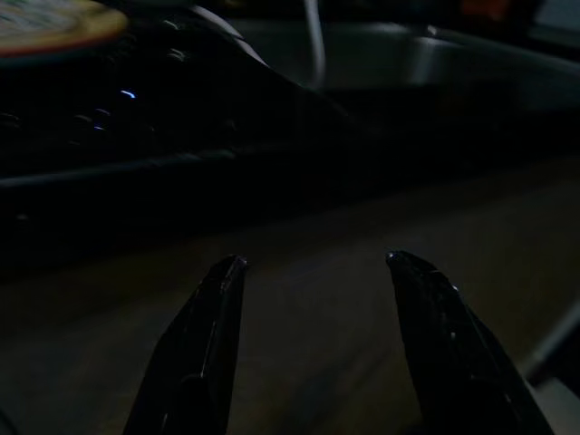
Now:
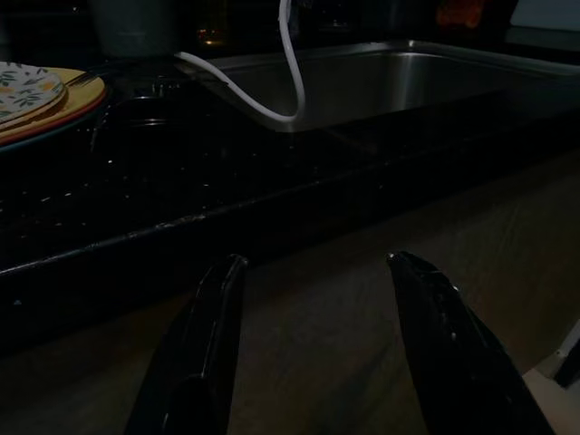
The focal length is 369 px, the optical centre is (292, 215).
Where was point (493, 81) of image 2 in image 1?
[511, 76]
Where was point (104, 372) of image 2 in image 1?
[102, 309]
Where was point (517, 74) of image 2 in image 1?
[537, 71]
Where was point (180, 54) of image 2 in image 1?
[196, 8]
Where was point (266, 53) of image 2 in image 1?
[286, 20]
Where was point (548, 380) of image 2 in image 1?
hidden
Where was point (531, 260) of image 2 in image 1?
[527, 257]
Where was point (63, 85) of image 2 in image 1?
[81, 14]
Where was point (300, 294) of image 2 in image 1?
[305, 256]
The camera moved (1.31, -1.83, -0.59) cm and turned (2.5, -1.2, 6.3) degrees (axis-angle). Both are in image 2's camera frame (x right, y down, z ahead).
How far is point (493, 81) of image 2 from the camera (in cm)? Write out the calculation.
In image 1: (511, 76)
Lens distortion: small
With the camera's turn undone = (511, 76) rotated by (-2.5, 1.2, -6.3) degrees = (502, 69)
Shift in y = 69 - 81 = -12 px
Pixels from centre = 69 - 215 = -146 px
Depth = (focal length · move down - pixels from centre · move ahead) / shift = (369 · (-1.83) - (-146) · (-0.59)) / (-12) = (-675.27 - 86.14) / (-12) = -761.41 / (-12) = 63.5 cm
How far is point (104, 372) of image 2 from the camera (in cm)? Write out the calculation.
In image 1: (102, 309)
Lens distortion: small
With the camera's turn undone = (102, 309) rotated by (-2.5, 1.2, -6.3) degrees = (122, 345)
Shift in y = 345 - 372 = -27 px
Pixels from centre = 345 - 215 = 130 px
Depth = (focal length · move down - pixels from centre · move ahead) / shift = (369 · (-1.83) - 130 · (-0.59)) / (-27) = (-675.27 - (-76.7)) / (-27) = -598.57 / (-27) = 22.2 cm
